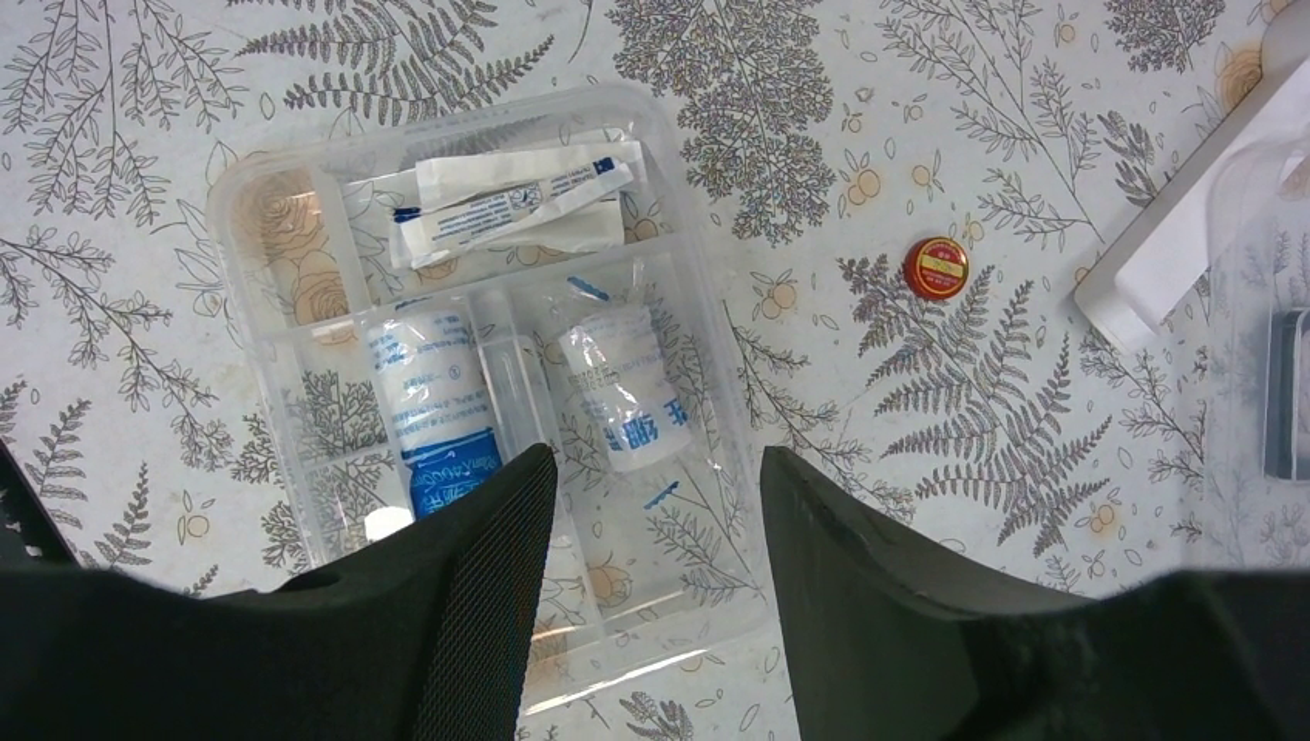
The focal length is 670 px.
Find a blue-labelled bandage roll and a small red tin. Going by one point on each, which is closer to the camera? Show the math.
Blue-labelled bandage roll: at (433, 408), depth ~ 21.5 cm
Small red tin: at (938, 267), depth ~ 27.3 cm
Comparison: 21.5 < 27.3
Closer to the camera: blue-labelled bandage roll
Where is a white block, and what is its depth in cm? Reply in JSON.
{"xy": [1176, 249], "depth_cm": 27.8}
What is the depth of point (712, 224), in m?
0.265
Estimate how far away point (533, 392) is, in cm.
25.3
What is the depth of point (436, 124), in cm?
24.7
